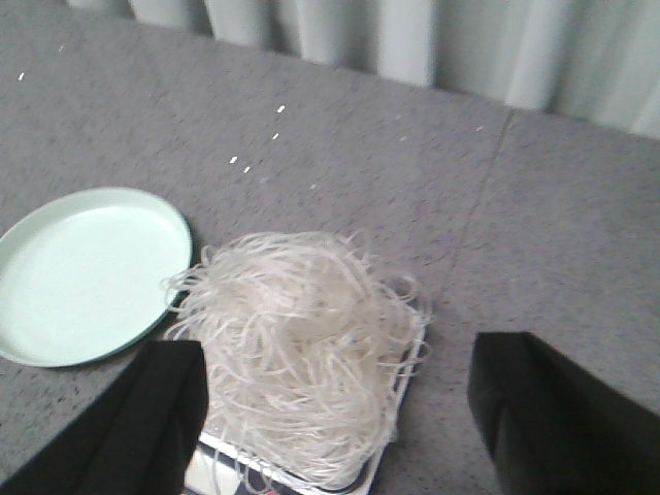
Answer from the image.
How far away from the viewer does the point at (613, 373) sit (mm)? About 386 mm
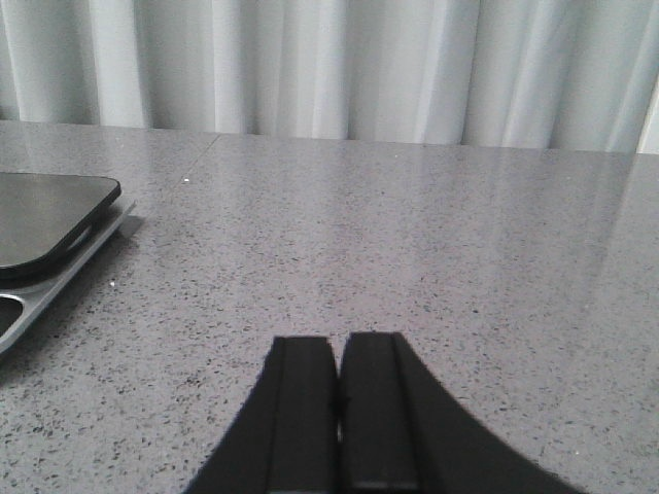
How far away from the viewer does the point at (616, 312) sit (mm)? About 317 mm
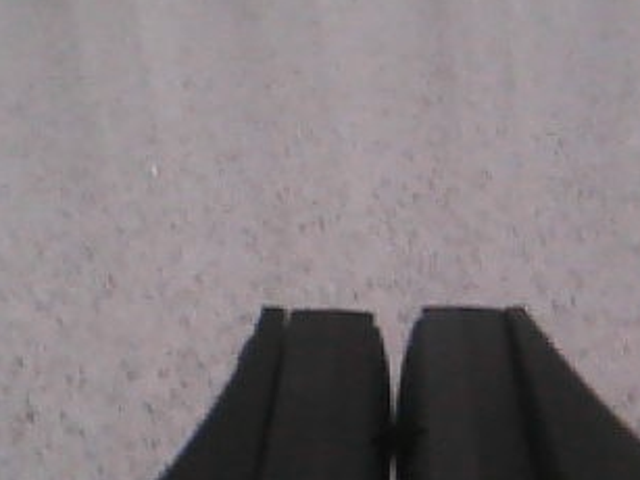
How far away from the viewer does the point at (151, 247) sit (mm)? About 361 mm
